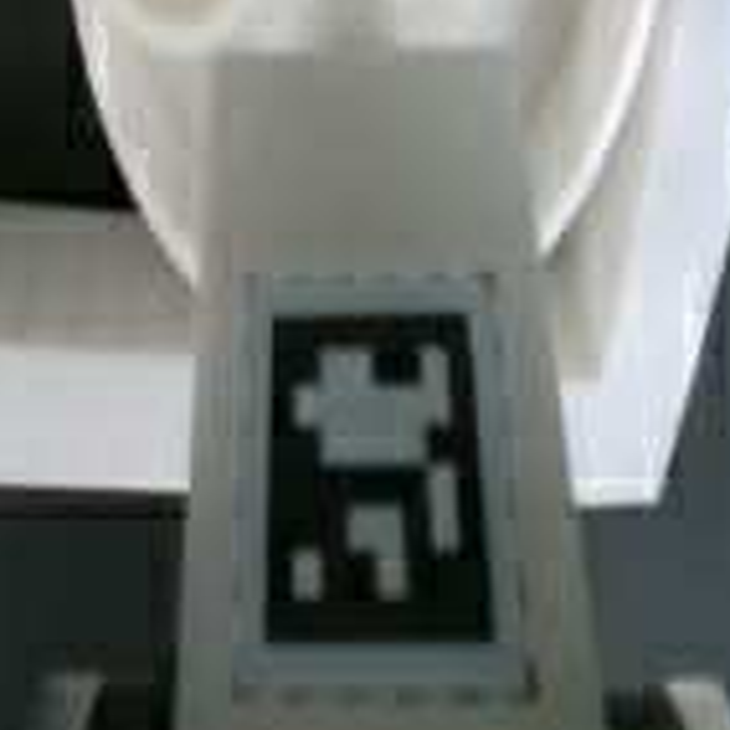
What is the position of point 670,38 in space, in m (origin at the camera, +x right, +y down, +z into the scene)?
(0.056, -0.034, 0.151)

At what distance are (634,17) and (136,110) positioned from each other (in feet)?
0.301

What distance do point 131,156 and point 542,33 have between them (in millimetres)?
82

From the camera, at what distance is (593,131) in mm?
154

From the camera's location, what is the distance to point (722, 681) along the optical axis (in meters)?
0.259

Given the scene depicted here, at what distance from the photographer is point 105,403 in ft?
0.537

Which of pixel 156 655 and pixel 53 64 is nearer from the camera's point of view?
pixel 53 64

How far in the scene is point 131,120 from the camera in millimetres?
146

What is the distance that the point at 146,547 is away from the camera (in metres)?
0.218

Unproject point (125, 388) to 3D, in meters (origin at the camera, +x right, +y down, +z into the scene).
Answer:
(-0.049, 0.003, 0.163)

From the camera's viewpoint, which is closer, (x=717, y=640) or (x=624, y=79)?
(x=624, y=79)

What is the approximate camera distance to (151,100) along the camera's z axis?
15.2 centimetres

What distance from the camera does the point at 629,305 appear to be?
170mm

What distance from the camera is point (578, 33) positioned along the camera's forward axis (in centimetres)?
16.0

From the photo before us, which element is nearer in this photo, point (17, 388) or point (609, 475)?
point (17, 388)

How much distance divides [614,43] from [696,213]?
27mm

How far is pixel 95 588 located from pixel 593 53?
0.494 ft

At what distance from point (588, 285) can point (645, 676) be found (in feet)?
0.350

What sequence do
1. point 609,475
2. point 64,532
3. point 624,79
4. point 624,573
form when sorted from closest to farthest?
point 624,79 → point 609,475 → point 64,532 → point 624,573

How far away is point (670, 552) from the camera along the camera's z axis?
0.783 feet

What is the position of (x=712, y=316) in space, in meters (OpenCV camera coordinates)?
(0.087, -0.007, 0.210)

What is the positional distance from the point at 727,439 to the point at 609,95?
0.321 ft

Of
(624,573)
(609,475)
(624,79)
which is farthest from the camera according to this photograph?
(624,573)
